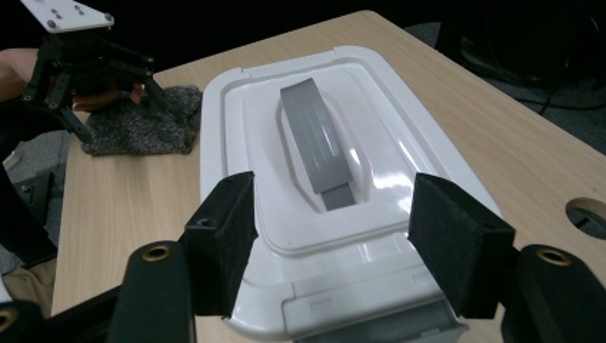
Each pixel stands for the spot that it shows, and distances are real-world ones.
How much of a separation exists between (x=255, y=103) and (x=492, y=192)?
0.884ft

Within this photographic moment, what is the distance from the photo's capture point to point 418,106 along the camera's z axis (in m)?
0.237

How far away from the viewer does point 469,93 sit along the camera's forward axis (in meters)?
0.450

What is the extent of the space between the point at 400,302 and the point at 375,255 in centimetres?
2.7

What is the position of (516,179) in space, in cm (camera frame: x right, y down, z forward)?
(23.9, 0.9, 34.5)

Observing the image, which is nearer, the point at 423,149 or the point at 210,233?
the point at 210,233

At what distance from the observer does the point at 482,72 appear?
1559 mm

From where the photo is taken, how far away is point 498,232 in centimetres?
6.7

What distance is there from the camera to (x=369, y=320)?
0.166 metres

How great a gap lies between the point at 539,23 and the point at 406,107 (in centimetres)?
155.6

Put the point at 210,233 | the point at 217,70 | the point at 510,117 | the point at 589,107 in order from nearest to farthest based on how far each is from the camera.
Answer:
the point at 210,233
the point at 510,117
the point at 217,70
the point at 589,107

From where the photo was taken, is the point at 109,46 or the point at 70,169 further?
the point at 70,169

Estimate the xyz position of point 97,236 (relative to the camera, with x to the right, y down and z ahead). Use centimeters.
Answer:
(-23.2, 7.4, 34.9)

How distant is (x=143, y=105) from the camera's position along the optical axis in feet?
1.440

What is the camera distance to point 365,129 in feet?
0.766

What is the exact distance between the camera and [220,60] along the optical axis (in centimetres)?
57.9

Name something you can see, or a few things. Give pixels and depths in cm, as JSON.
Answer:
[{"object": "white lid", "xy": [358, 263], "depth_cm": 16.6}]

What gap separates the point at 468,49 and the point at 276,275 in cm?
178.0
